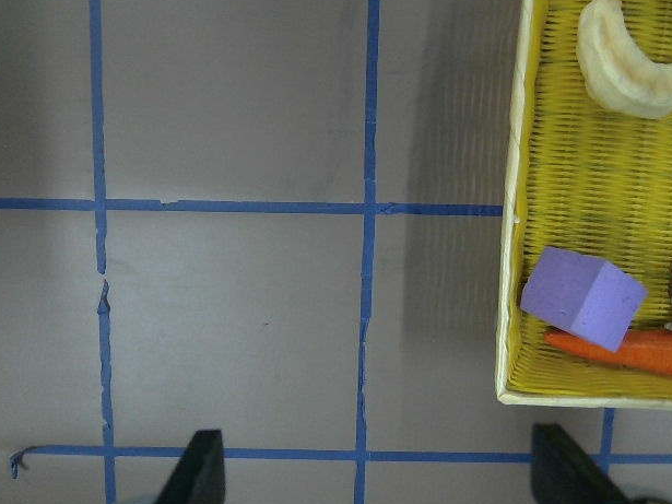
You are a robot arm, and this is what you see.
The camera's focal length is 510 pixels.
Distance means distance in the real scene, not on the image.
The distance of point 439,325 from point 415,495 is about 176mm.
A string stretched from point 420,386 to point 235,183 would measure 259mm.
Point 415,495 sits 501mm from the camera.
Point 444,173 appears at a camera distance of 460mm.
Point 439,325 is at a depth of 479mm.
The direct distance between point 493,28 and point 444,173 works out to 131mm.
